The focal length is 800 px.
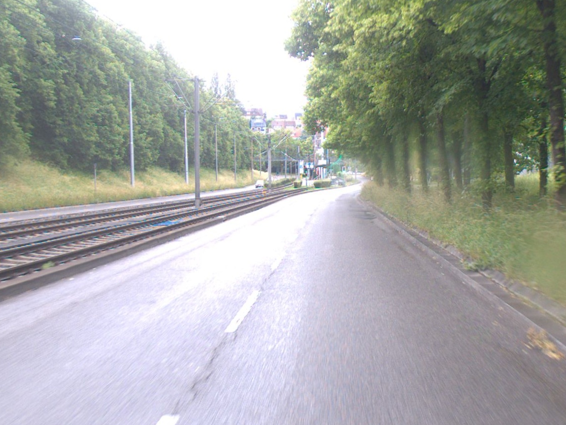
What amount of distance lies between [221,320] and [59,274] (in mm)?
4400

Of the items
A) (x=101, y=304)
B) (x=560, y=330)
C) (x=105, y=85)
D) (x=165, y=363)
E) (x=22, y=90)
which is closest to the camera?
(x=165, y=363)

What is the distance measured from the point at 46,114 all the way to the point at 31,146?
8.99ft

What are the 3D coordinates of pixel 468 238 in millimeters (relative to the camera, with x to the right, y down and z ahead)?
(3616, 492, 15516)

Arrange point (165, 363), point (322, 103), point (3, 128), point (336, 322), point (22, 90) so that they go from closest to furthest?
point (165, 363)
point (336, 322)
point (322, 103)
point (3, 128)
point (22, 90)

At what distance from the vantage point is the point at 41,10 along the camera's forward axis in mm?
65374

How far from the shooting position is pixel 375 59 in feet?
60.4

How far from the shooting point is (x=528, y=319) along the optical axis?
8518 mm

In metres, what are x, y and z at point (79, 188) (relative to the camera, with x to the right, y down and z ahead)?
(-15.91, -1.85, 65.13)

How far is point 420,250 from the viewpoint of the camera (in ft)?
57.7

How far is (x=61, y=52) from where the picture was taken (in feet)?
221

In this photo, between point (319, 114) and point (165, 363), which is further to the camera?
point (319, 114)

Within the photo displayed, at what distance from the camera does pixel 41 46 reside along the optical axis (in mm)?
62674

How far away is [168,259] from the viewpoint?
1591 cm

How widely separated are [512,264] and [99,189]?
58506 millimetres

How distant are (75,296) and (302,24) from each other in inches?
569

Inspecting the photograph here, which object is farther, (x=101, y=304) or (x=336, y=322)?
(x=101, y=304)

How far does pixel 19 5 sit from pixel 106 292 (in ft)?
179

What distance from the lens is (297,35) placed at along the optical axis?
2366cm

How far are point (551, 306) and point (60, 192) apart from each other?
51870 millimetres

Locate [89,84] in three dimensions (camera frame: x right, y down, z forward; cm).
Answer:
(-1766, -1118, 7521)

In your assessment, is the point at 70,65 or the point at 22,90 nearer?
the point at 22,90

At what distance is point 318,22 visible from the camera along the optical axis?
23377 mm
